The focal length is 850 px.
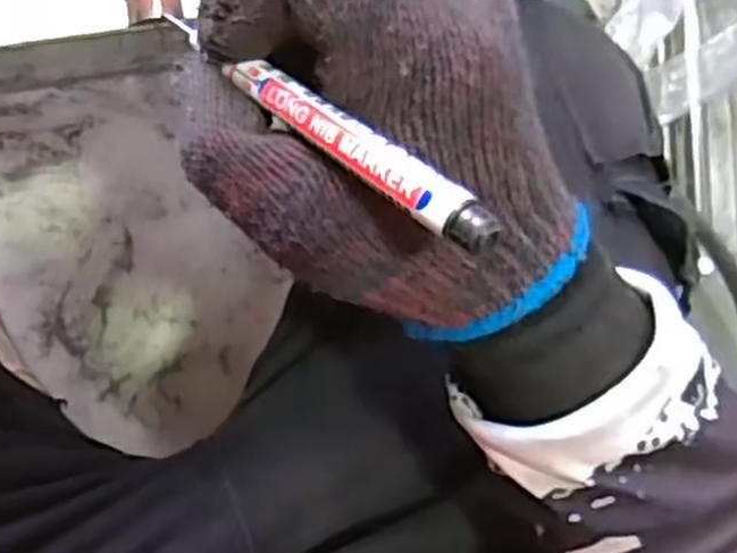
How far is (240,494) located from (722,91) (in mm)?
607

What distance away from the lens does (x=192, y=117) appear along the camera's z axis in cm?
22.7

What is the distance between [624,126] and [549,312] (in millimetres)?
233

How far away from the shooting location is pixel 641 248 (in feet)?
1.458

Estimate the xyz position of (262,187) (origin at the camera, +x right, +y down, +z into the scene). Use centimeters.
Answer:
(-2.9, -2.4, 22.5)

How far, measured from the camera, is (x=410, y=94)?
207 mm

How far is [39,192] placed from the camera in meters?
0.641

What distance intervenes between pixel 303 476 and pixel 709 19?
2.002 ft

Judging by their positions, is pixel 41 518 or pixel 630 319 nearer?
pixel 630 319

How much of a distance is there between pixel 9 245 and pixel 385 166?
0.523m

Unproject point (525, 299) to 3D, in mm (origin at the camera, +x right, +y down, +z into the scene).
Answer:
(40, 5, 249)

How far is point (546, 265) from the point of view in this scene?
0.816ft

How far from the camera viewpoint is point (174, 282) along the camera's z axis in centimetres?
68.3

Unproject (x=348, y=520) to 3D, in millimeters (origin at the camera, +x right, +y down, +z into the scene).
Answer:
(-12, 100, 368)

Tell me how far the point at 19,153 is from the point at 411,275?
1.633 ft

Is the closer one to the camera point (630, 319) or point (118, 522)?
point (630, 319)

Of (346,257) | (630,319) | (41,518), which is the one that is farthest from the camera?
(41,518)

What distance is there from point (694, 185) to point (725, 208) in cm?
4.0

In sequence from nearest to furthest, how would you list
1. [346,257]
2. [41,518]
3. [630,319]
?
[346,257], [630,319], [41,518]

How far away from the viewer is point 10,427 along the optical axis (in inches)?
12.66

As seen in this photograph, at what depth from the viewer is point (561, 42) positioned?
46.6 cm

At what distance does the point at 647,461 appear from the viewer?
0.268 meters
